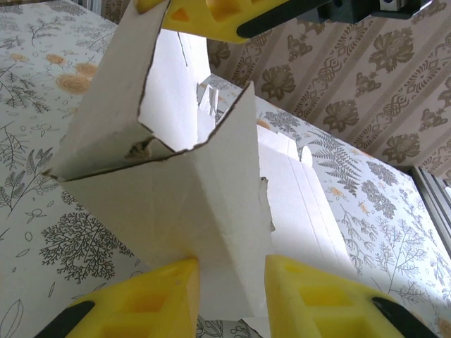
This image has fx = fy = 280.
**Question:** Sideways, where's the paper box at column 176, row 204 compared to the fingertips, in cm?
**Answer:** 1.4 cm left.

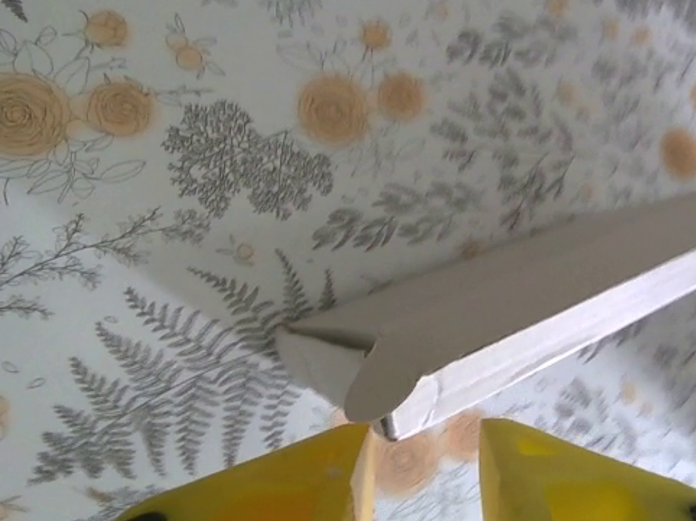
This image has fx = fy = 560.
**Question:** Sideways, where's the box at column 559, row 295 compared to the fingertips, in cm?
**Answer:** 4.5 cm right.

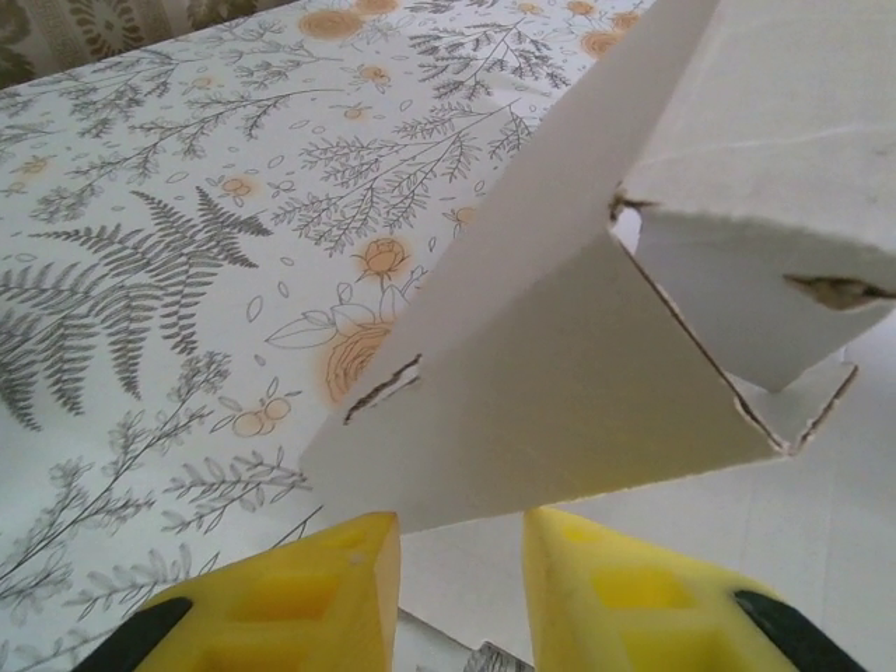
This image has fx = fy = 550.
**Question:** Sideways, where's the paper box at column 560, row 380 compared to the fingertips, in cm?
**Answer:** 1.2 cm right.

